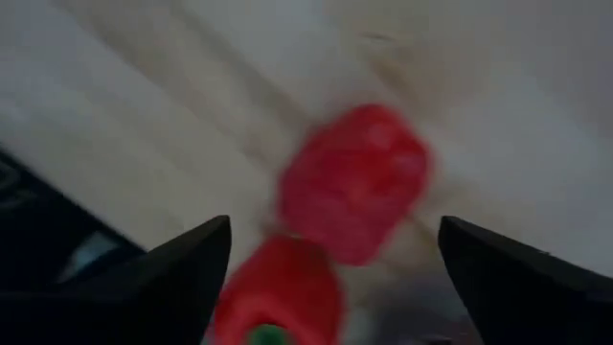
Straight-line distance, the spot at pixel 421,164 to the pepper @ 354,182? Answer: 3.6 cm
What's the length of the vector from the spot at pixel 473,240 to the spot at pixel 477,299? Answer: 1.7 cm
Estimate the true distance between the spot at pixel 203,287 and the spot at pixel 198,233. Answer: 1.5 cm
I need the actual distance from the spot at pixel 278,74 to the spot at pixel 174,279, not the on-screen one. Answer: 12.9 cm
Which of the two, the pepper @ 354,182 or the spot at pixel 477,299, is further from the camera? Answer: The pepper @ 354,182
